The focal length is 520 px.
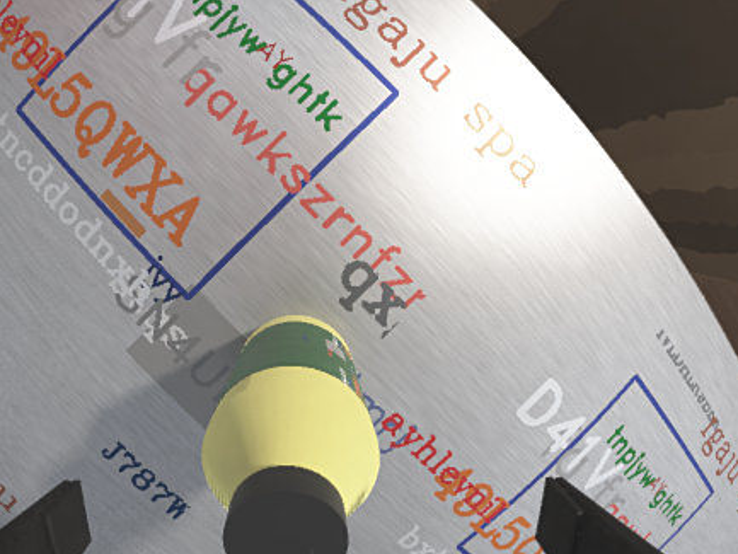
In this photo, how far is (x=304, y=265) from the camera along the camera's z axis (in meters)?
0.246

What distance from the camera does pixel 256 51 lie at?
0.230m

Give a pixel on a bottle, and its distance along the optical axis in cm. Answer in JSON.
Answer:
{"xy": [290, 452], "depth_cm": 13.0}

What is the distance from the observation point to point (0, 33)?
210 millimetres

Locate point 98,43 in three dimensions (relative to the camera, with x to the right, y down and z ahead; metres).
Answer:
(-0.134, -0.118, 0.219)

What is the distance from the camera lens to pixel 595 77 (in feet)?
2.158

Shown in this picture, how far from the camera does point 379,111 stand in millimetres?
241

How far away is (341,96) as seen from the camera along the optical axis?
238 millimetres

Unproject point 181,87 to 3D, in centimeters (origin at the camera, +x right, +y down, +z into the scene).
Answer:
(-8.9, -9.1, 22.8)

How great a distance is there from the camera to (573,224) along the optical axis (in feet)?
0.855

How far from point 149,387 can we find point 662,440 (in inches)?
11.96

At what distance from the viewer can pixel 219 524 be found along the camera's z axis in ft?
0.847
